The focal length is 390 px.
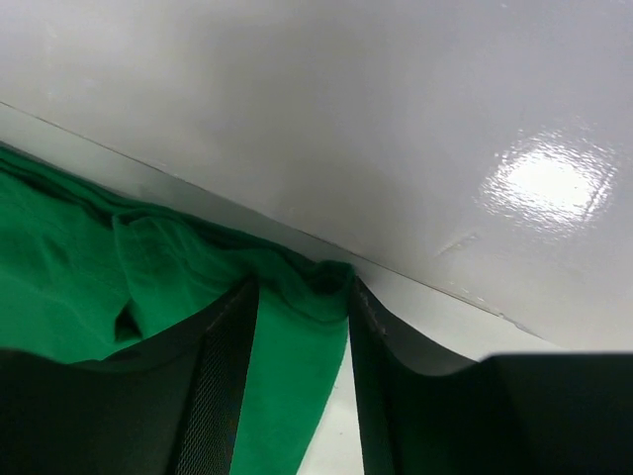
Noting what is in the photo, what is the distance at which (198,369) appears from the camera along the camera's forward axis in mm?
76

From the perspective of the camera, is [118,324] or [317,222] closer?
[317,222]

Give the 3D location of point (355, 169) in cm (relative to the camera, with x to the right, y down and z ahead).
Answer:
(1.2, -2.1, 11.5)

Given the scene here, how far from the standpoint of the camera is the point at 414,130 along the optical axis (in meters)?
0.105

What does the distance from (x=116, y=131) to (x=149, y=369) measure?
95 mm

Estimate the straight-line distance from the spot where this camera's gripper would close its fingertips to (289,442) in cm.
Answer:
10.4

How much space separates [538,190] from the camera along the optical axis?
0.105 meters

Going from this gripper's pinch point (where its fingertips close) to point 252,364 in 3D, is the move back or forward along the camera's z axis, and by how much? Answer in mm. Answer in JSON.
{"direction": "forward", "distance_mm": 22}

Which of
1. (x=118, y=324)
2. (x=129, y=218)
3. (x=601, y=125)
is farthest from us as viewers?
(x=118, y=324)

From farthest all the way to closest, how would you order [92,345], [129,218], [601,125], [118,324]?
[92,345], [118,324], [129,218], [601,125]

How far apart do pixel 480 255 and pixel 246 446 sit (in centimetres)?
16.3

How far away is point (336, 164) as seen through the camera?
0.116 meters

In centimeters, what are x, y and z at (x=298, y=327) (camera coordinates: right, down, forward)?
(-0.7, 3.4, 15.4)

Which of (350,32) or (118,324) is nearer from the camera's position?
(350,32)

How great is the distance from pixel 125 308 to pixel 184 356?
0.334 ft

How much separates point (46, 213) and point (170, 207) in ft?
0.170

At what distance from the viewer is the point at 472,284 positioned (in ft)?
0.414

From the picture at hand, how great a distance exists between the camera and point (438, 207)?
4.51 inches

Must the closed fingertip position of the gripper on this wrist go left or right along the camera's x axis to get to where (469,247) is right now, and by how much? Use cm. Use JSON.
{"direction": "right", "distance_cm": 5.3}

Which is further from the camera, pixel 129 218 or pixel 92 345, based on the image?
pixel 92 345

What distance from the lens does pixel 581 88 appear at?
90 mm

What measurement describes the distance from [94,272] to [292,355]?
0.287 feet

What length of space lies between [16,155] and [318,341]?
0.448ft

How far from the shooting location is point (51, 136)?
0.140 metres

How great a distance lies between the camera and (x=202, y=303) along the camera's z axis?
0.152 meters

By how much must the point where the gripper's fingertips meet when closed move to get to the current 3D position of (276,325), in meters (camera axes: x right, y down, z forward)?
(-0.010, 0.017, 0.006)

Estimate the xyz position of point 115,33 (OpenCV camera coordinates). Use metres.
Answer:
(-0.057, -0.059, 0.110)
